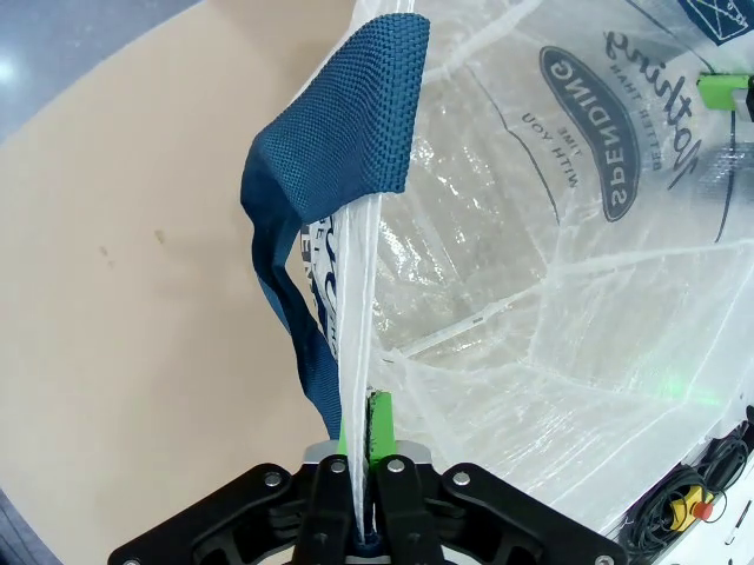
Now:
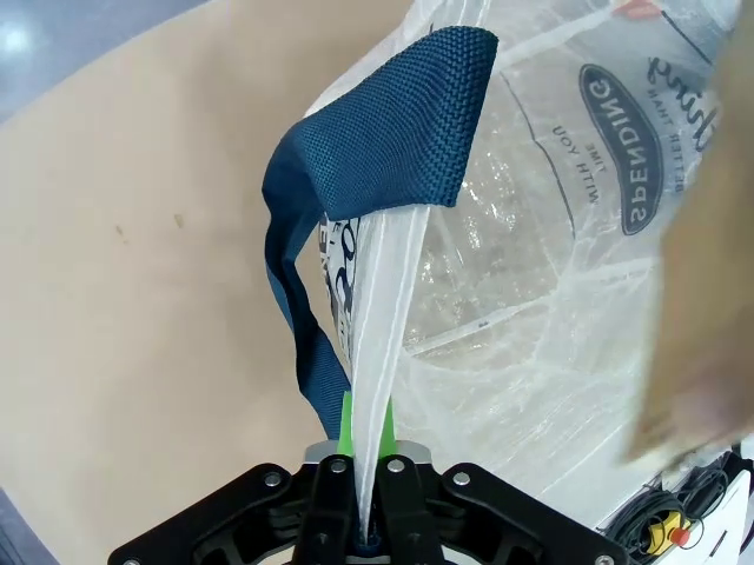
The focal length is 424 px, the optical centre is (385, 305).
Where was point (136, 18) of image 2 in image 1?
[114, 42]
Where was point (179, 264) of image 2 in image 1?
[180, 280]
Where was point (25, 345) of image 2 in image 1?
[38, 370]
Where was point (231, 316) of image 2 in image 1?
[234, 326]
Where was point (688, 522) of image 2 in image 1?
[710, 495]
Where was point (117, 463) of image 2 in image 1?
[137, 476]
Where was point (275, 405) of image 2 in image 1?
[284, 409]
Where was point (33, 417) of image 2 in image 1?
[52, 439]
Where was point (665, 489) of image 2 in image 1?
[684, 463]
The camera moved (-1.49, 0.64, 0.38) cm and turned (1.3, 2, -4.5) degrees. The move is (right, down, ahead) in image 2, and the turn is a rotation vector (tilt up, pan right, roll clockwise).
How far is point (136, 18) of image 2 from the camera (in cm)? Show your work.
Match in image 1: (114, 42)
Lens distortion: too large to triangulate
Depth ≈ 31.1 cm
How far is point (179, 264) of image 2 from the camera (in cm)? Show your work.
Match in image 1: (180, 280)
Lens distortion: too large to triangulate
Depth ≈ 36.0 cm
